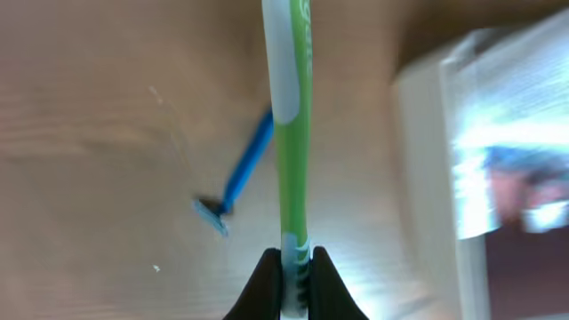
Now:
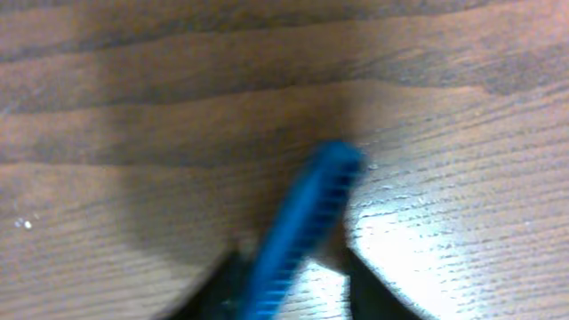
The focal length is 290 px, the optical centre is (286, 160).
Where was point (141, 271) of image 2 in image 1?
[211, 170]
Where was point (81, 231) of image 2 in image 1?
[193, 152]
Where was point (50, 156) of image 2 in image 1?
[192, 124]
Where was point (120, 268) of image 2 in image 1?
[203, 168]
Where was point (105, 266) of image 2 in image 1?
[198, 167]
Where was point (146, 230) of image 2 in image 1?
[216, 154]
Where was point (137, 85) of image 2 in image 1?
[226, 105]
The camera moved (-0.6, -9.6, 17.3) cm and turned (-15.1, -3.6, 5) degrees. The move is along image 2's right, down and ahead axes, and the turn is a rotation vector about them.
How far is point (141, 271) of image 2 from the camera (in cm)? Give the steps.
Same point in image 1: (211, 170)
Lens distortion: small
Without the rotation = (211, 170) rotated by (15.1, 3.6, -5) degrees = (227, 99)
Shift in y = 99 - 271 = -172 px
Pixels from centre = 99 - 160 = -61 px
Depth = (focal length * move down - pixels from centre * move ahead) / shift = (290 * (-9.6) - (-61) * 17.3) / (-172) = (-2784 - (-1055.3)) / (-172) = -1728.7 / (-172) = 10.1 cm
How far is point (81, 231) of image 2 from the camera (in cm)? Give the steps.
Same point in image 1: (193, 152)
Lens distortion: small
Without the rotation = (193, 152) rotated by (15.1, 3.6, -5) degrees = (206, 82)
Shift in y = 82 - 231 = -149 px
Pixels from centre = 82 - 160 = -78 px
Depth = (focal length * move down - pixels from centre * move ahead) / shift = (290 * (-9.6) - (-78) * 17.3) / (-149) = (-2784 - (-1349.4)) / (-149) = -1434.6 / (-149) = 9.6 cm
